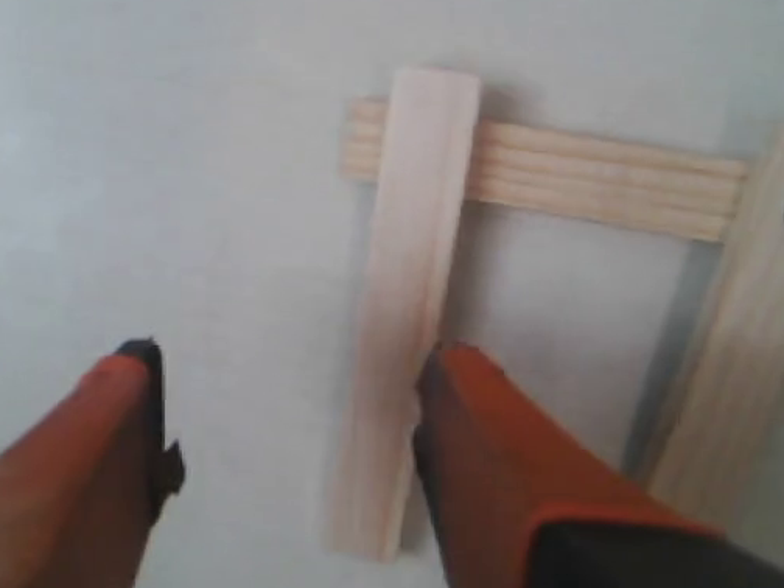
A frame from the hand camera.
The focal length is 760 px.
Q: How wide is the smooth pale wooden strip seen at (434,101) from the gripper's point of view, in millimeters?
A: About 16 millimeters.
Q: Need depth of the smooth pale wooden strip seen at (434,101) from the camera. I need it in millimeters.
A: About 151 millimeters.
Q: What's the end-to-end length of the smooth pale wooden strip seen at (434,101), in millimeters?
A: About 103 millimeters.
